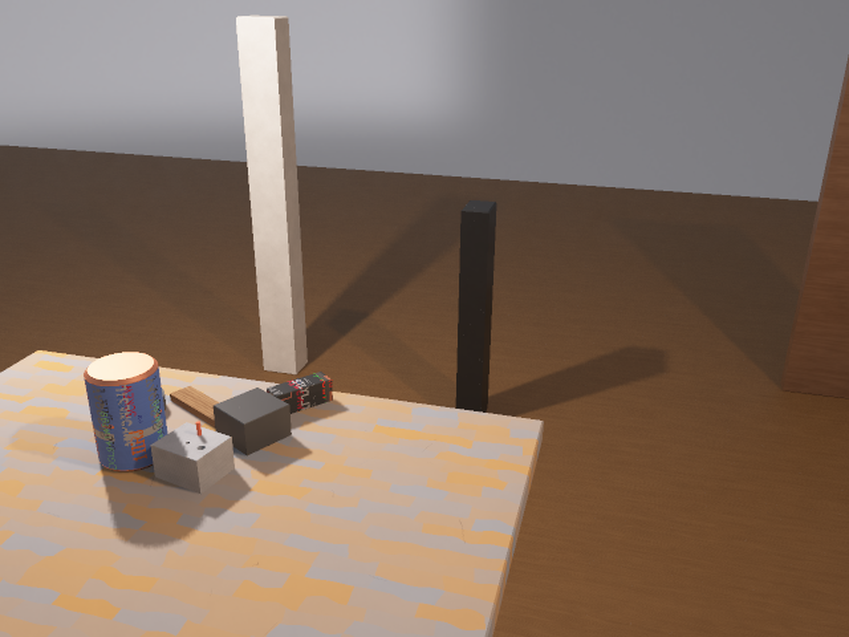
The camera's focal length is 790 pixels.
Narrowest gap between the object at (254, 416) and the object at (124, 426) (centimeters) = 5
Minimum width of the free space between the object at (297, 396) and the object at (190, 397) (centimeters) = 4
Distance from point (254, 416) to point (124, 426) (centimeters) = 13
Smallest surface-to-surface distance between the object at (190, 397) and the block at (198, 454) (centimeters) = 5
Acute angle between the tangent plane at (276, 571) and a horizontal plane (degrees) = 0
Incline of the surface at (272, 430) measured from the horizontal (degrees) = 90
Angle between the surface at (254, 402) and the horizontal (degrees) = 0
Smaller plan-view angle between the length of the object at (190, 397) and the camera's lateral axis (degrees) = 42
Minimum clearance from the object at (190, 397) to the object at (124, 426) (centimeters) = 6
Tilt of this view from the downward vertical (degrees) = 67
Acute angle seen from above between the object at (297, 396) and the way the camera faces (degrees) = 53
